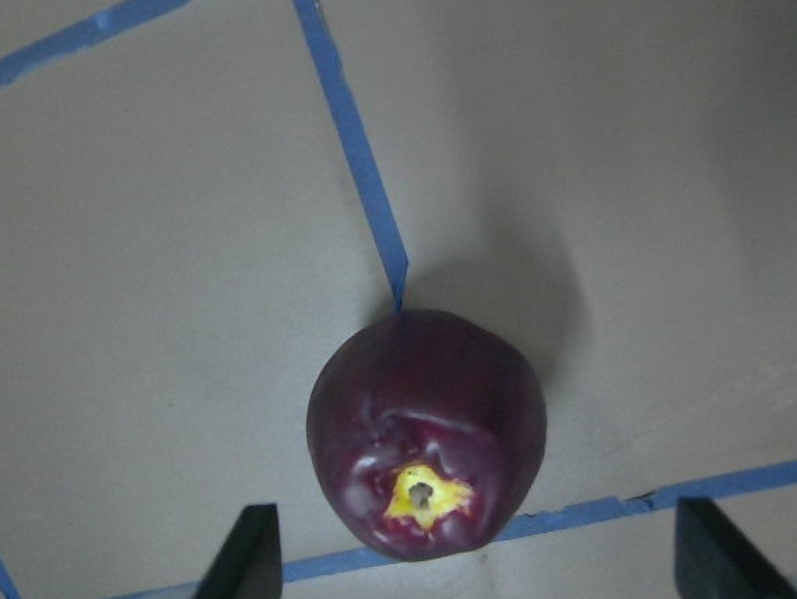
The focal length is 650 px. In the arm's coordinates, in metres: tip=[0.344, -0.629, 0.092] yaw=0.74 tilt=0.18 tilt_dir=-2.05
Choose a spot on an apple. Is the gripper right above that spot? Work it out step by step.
Apple: at (427, 410)
Spot straight below the gripper: (483, 461)
Gap right in the picture ≈ -0.016 m
Gap up in the picture ≈ 0.015 m
Picture right, in the arm's axes = (cos(yaw), sin(yaw)) = (cos(0.74), sin(0.74)) = (0.738, 0.674)
Picture up, in the arm's axes = (-sin(yaw), cos(yaw)) = (-0.674, 0.738)
Move = gap right · picture right + gap up · picture up = -0.016 · (0.738, 0.674) + 0.015 · (-0.674, 0.738) = (-0.022, 0.000) m
New position = tip + move = (0.344, -0.629) + (-0.022, 0.000) = (0.322, -0.629) m
Length of the move = √((-0.022)² + 0.000²) = 0.022 m
Lined up (within 0.02 m)? 0.022 ≥ 0.02, so no
